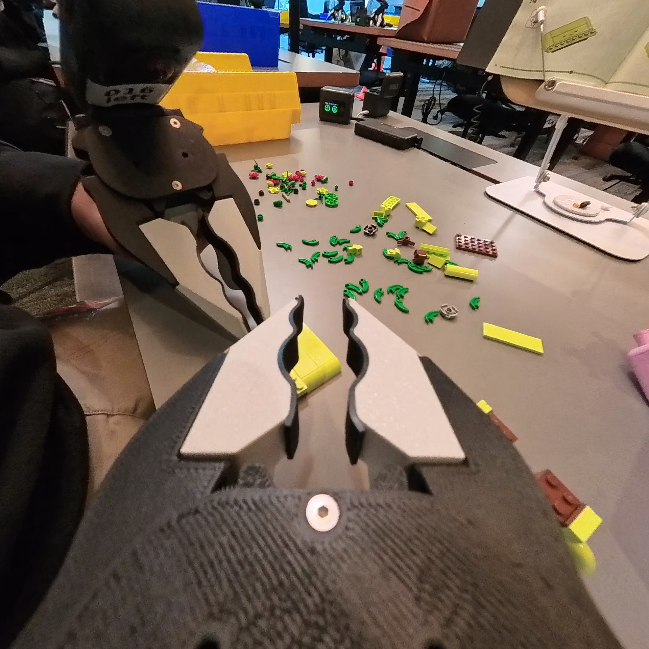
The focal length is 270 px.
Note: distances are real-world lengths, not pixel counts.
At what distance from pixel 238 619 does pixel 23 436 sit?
0.604 ft

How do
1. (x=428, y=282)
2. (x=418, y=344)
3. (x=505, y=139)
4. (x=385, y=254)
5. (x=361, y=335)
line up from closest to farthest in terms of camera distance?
(x=361, y=335) → (x=418, y=344) → (x=428, y=282) → (x=385, y=254) → (x=505, y=139)

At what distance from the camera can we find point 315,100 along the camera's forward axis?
82.4 cm

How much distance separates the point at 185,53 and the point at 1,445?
205 mm

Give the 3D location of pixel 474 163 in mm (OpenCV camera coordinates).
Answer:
(306, -329, 554)

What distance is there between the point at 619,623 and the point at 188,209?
0.33 meters

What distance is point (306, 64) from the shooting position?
0.87 meters

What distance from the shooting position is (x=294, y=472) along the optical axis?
159 millimetres

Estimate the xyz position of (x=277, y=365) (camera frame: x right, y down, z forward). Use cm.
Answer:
(-1.5, 1.3, 8.9)

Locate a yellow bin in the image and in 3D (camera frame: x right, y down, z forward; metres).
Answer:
[232,102], at (-0.156, -0.375, 0.460)

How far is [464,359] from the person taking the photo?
0.22m

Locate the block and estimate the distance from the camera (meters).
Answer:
[316, 359], 0.201 meters

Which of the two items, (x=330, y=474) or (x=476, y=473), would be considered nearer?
(x=476, y=473)

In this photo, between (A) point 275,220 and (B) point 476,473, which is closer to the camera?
(B) point 476,473

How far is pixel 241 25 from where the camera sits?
0.66 meters

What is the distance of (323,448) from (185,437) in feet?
0.39

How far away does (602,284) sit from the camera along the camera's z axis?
30.8 centimetres

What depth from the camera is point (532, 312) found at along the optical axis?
268 millimetres

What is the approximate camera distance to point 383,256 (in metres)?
0.31
